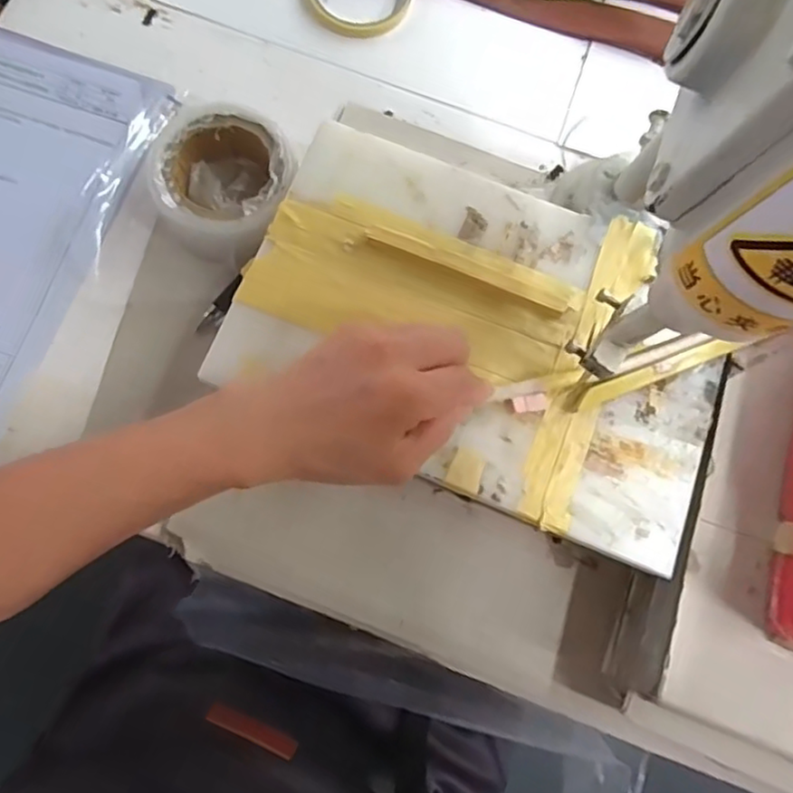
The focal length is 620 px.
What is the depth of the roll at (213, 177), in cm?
45.5
